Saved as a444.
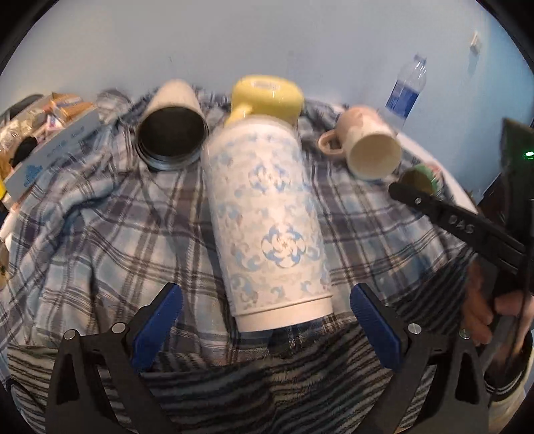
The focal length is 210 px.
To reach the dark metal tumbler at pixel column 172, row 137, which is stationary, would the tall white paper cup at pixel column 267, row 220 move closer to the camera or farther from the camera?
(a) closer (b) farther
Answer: b
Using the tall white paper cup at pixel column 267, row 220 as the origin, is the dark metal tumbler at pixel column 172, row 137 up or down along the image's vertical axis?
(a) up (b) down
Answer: a
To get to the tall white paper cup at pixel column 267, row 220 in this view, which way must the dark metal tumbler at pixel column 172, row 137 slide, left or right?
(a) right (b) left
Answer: a
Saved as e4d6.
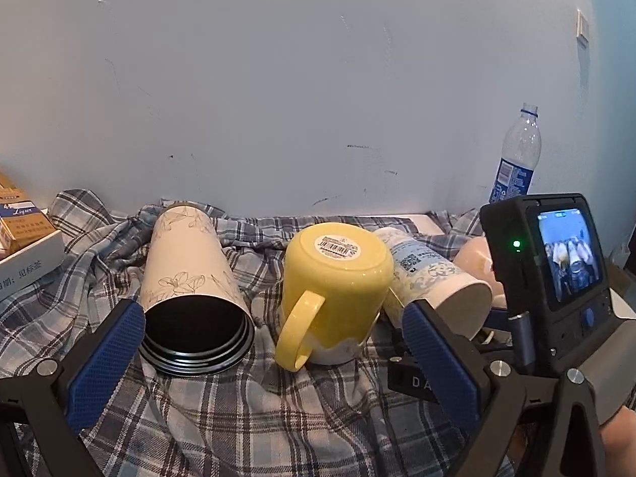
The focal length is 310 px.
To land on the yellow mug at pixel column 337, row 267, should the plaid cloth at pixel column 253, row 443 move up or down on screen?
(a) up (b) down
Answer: a
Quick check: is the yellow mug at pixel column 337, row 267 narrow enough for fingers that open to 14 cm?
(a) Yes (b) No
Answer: a
